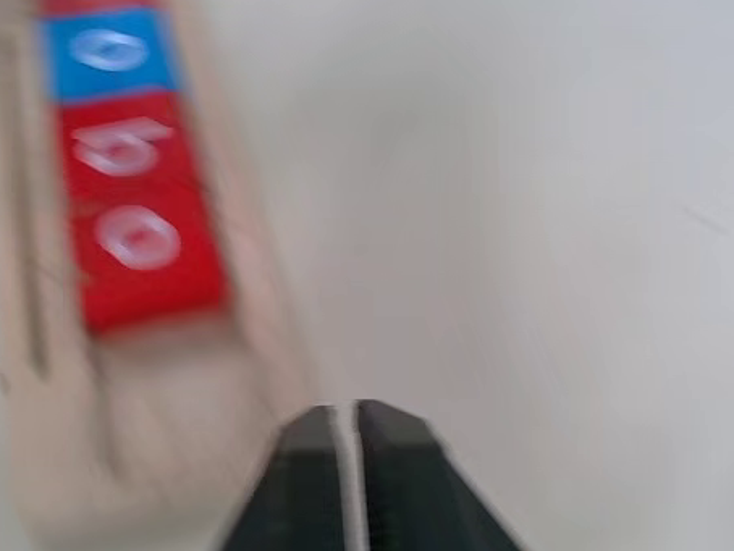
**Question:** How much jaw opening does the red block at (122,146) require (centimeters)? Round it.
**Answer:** 3 cm.

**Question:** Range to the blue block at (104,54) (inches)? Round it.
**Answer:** 6 in.

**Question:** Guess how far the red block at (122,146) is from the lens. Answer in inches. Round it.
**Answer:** 6 in.

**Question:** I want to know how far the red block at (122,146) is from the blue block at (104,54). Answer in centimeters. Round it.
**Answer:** 3 cm.

